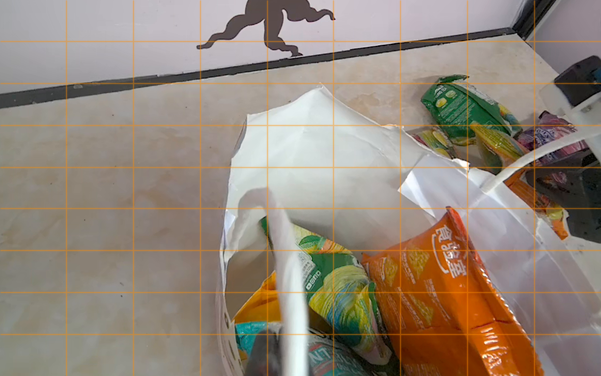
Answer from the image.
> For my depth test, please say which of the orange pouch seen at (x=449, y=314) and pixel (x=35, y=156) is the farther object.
Pixel (x=35, y=156) is further away.
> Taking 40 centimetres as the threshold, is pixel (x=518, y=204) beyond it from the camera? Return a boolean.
false
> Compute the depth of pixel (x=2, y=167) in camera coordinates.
Pixel (x=2, y=167) sits about 42.7 centimetres away.
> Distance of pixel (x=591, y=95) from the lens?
Roughly 33.7 centimetres from the viewpoint.
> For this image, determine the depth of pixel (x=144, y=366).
The depth is 36.4 centimetres.
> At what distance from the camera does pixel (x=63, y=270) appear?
38.8 centimetres from the camera.
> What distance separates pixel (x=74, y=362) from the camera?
35.2 centimetres.
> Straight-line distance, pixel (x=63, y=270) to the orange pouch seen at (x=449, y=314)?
About 38.7 centimetres, straight-line.
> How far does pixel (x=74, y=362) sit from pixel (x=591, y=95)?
About 53.8 centimetres, straight-line.
